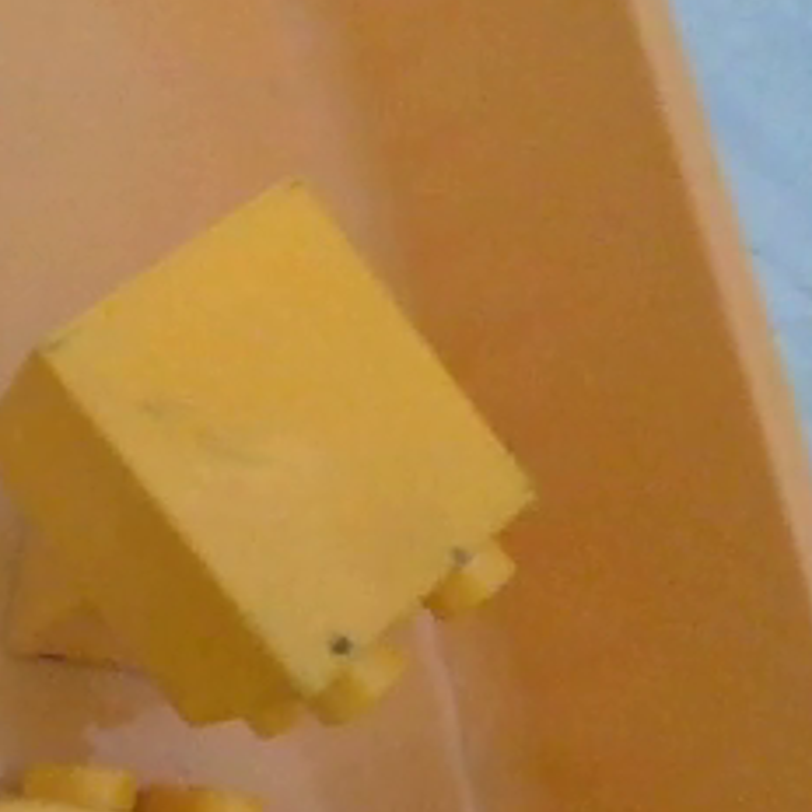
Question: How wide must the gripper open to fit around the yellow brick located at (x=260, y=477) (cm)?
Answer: 4.1 centimetres

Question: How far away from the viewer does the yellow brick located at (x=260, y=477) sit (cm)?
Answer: 11.9 centimetres

